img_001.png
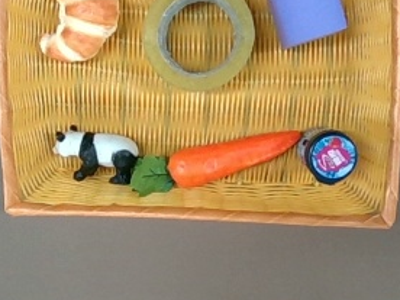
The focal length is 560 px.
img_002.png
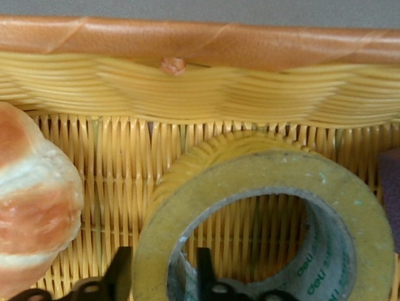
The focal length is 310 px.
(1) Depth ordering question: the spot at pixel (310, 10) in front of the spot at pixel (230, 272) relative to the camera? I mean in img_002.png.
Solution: Yep
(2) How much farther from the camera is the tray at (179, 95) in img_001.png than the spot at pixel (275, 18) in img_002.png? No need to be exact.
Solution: 45 centimeters
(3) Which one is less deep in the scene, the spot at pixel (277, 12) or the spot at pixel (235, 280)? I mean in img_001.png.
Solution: The spot at pixel (277, 12)
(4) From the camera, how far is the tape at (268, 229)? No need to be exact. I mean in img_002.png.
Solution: 18 centimeters
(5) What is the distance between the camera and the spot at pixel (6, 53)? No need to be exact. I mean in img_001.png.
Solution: 56 centimeters
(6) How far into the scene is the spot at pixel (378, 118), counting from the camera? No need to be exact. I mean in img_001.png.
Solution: 56 centimeters
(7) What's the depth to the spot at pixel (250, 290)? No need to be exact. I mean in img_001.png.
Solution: 64 centimeters
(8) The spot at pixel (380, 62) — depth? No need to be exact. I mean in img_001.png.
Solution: 56 centimeters
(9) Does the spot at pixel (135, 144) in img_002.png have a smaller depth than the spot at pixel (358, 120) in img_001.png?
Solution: Yep
